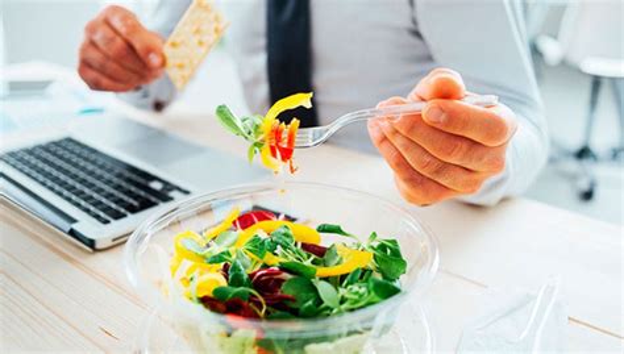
What's the end-to-end length of the salad in bowl? I need it in m. Leave out the unit. -> 0.176
